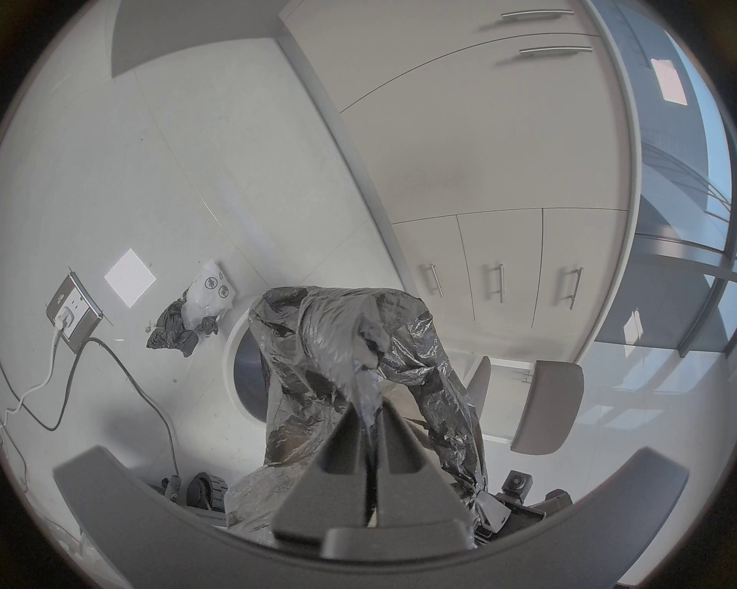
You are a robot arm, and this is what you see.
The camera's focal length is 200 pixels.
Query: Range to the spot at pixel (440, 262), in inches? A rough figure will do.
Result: About 25 inches.
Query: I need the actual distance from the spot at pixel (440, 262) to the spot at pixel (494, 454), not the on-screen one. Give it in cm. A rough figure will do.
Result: About 116 centimeters.
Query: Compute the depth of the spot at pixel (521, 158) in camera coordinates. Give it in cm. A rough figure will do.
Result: About 30 centimeters.
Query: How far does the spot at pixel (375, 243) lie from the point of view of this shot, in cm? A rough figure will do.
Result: About 75 centimeters.
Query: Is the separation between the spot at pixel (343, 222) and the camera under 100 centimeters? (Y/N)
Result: Y.
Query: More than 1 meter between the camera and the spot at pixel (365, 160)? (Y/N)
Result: N.
